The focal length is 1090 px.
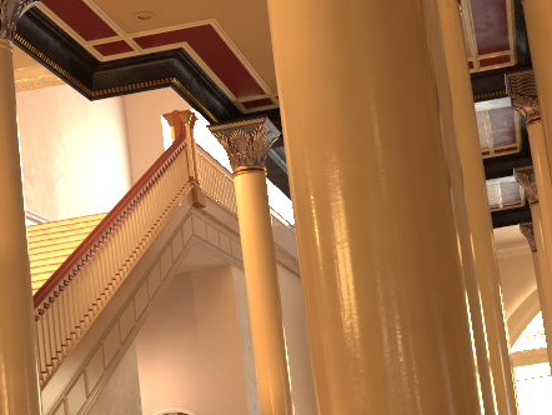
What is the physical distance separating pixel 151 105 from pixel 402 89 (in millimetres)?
24639

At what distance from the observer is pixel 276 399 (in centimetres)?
1134

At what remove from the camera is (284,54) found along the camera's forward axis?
2.39m

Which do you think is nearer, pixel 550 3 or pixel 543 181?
pixel 550 3

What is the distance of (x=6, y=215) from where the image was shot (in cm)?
779

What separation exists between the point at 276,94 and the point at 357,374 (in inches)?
400

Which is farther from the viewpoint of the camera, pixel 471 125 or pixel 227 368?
pixel 227 368

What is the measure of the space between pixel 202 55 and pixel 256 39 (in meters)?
0.60

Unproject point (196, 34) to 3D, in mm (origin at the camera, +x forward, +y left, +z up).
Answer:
(10442, 716, 1588)

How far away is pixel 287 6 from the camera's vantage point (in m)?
2.38

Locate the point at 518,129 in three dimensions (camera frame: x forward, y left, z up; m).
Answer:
(14.46, -3.27, 1.06)

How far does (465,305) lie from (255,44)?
8.74 metres

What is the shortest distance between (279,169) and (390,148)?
11.8 meters

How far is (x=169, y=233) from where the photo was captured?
1545 centimetres

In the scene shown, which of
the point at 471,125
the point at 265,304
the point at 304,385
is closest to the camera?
the point at 471,125

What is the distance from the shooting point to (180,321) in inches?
737

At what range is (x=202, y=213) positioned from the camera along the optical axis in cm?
1750

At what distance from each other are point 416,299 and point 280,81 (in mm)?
586

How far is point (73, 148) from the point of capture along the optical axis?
23.2 m

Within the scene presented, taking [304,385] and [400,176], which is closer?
[400,176]

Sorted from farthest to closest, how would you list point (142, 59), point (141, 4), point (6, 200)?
point (142, 59) > point (141, 4) > point (6, 200)

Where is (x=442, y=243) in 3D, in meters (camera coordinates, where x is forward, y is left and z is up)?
(2.24, -0.35, -0.07)

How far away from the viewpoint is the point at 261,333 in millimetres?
11532
